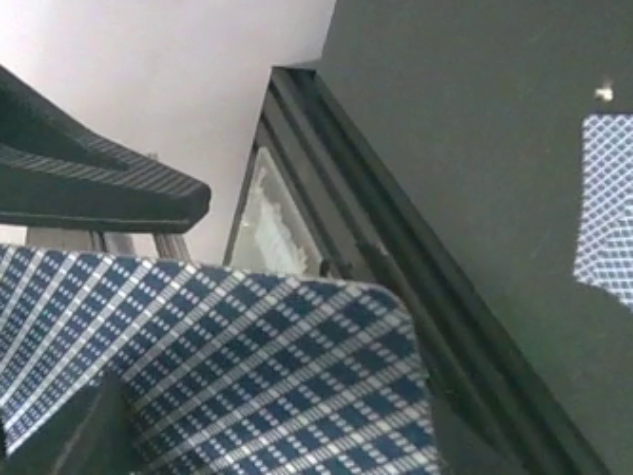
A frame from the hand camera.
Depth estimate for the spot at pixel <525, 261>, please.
12.6 inches
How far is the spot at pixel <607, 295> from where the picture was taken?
11.0 inches
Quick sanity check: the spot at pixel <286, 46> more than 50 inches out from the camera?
no
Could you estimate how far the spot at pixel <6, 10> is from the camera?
19.6 inches
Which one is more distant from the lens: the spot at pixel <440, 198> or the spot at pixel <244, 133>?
the spot at pixel <244, 133>
